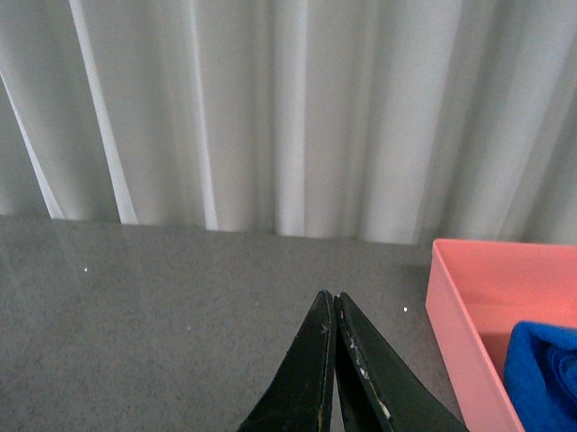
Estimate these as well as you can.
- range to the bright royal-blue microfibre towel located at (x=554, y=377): 353 mm.
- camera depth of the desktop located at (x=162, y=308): 513 mm.
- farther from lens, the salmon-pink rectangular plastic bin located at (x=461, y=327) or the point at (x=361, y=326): The salmon-pink rectangular plastic bin located at (x=461, y=327).
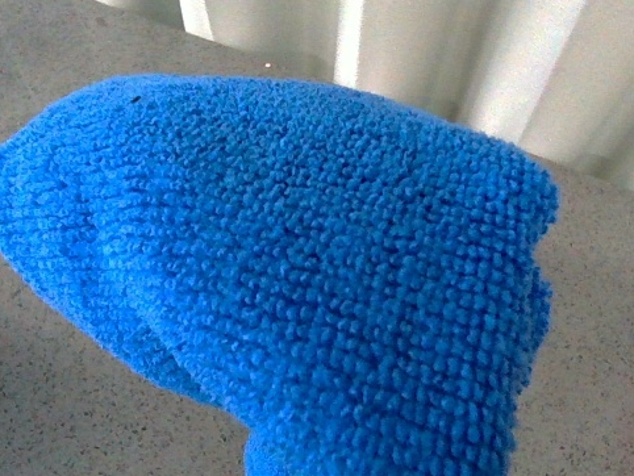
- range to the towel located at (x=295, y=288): 68 mm.
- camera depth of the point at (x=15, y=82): 495 mm.
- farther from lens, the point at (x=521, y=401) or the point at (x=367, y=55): The point at (x=367, y=55).
